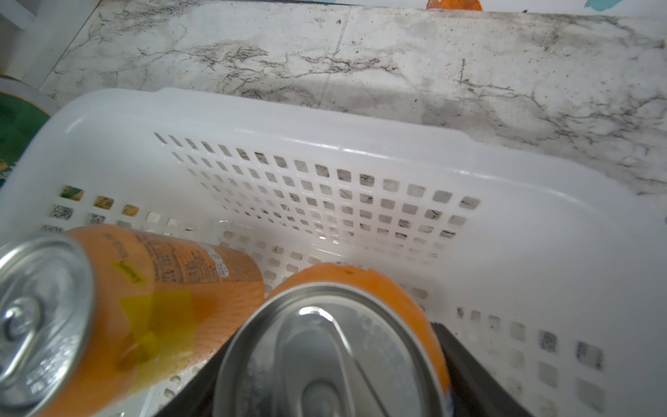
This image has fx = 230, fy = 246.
Operator: Give the depth of the surface at (x=484, y=189) relative to the camera. A rough figure will do.
Robot: Around 8 centimeters.
Operator: Pick the nearer of the surface at (x=85, y=15) and the surface at (x=377, y=154).
Robot: The surface at (x=377, y=154).
Operator: Note to self: check how much farther the surface at (x=115, y=76) is from the camera than the surface at (x=275, y=227). A rough figure will do.
Robot: Around 10 centimeters.
Operator: How far off is the surface at (x=151, y=348) from whoever took this picture? A rough figure will do.
Robot: Around 8 centimeters.
Operator: Estimate how far from the lens the surface at (x=297, y=182) is. A rough figure will do.
Robot: Around 12 centimeters.
Operator: what is distance between the surface at (x=484, y=189) and the surface at (x=115, y=76)
A rough figure will do.
Robot: Around 40 centimeters.
